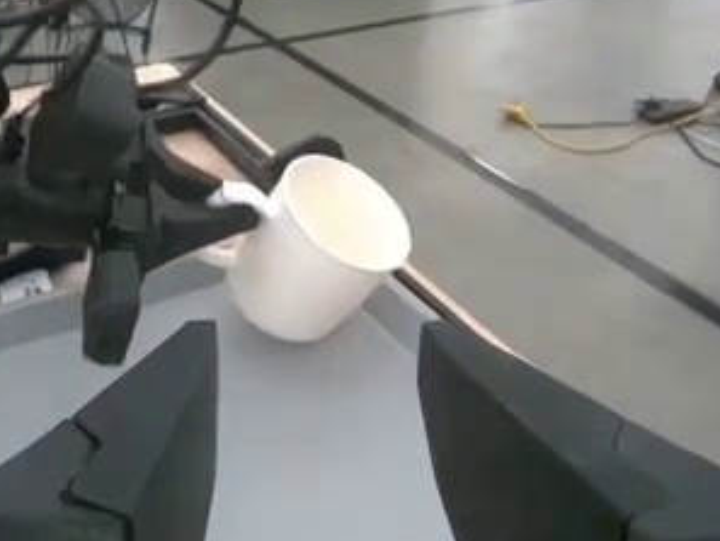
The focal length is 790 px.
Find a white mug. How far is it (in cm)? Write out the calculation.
Pixel: (318, 246)
Edge pixels: (286, 167), (341, 322)
Size in the image = √((341 - 286)² + (322 - 167)²) = 164 px
Real size ≈ 9.9 cm
Distance from the camera = focal length · real size / size in the image = 790 · 9.9 / 164 = 47.7 cm
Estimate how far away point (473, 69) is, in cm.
326.0
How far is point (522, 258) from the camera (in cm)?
210.2
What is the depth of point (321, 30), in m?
3.675
